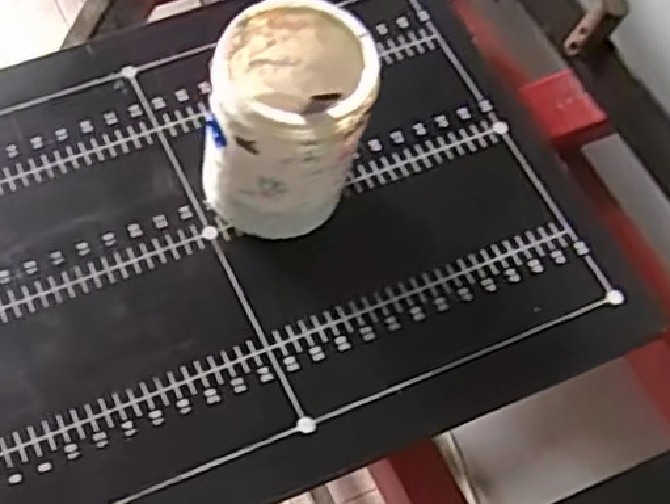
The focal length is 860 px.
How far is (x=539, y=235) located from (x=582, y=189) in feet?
0.22

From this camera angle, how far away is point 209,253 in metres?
0.62

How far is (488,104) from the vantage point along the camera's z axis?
0.73 meters

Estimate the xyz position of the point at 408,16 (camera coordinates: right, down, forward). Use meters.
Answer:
(0.058, -0.196, 0.765)

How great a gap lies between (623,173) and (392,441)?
0.39 m

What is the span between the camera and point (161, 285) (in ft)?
1.99

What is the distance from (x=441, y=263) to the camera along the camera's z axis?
2.145ft

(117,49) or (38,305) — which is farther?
(117,49)

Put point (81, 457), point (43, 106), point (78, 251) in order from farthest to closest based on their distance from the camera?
point (43, 106) → point (78, 251) → point (81, 457)

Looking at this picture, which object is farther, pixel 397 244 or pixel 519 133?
pixel 519 133

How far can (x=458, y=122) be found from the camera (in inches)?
28.39

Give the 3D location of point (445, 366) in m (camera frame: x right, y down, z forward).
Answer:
(0.075, 0.082, 0.618)

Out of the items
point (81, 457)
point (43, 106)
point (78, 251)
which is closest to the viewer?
point (81, 457)

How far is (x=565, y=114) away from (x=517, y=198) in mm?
111

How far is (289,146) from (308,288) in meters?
0.13

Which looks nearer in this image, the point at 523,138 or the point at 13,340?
the point at 13,340

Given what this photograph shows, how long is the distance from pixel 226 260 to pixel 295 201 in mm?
74

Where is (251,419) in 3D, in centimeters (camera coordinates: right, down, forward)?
(-5.6, 11.3, 56.9)

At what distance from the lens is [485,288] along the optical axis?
652 millimetres

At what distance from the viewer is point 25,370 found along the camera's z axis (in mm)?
552

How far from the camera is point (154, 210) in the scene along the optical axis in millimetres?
625

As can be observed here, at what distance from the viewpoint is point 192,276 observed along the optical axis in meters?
0.61

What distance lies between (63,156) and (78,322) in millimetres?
140
